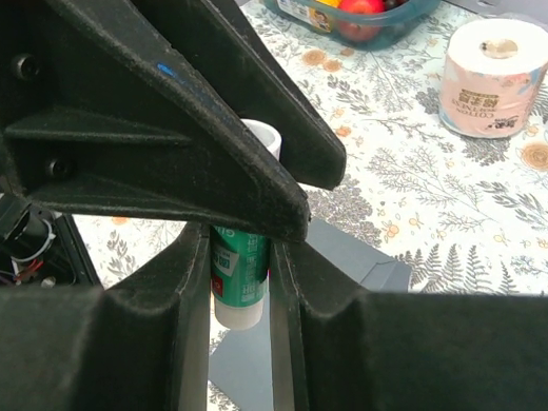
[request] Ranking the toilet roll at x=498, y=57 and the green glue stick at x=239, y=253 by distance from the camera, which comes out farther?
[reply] toilet roll
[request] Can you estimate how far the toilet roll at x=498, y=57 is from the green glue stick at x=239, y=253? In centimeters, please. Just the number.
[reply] 47.6
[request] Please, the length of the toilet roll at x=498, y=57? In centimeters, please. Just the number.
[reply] 14.3
